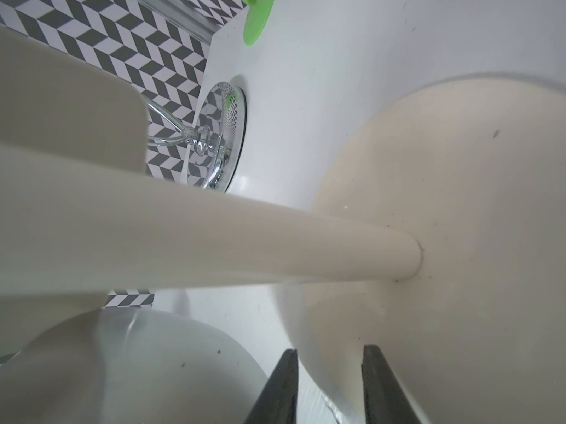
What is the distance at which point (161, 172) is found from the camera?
0.539m

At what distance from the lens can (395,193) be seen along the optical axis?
112 mm

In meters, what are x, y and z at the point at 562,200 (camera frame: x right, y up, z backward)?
(0.087, 0.004, -0.064)

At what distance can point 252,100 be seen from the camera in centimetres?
27.4

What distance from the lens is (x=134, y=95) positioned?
80 mm

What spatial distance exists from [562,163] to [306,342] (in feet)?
0.467

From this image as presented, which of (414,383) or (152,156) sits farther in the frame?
(152,156)

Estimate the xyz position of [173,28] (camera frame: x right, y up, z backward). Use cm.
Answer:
(-19.7, 31.7, -47.8)

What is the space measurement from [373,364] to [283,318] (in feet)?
0.333

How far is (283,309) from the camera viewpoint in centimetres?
16.9

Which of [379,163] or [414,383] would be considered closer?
[414,383]

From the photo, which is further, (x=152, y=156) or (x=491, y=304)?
(x=152, y=156)

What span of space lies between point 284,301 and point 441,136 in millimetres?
135

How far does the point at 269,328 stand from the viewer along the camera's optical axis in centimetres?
17.9

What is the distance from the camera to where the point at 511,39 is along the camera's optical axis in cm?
8.4

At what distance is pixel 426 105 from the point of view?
0.108 meters

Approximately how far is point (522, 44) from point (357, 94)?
80mm

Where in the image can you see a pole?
(215, 235)
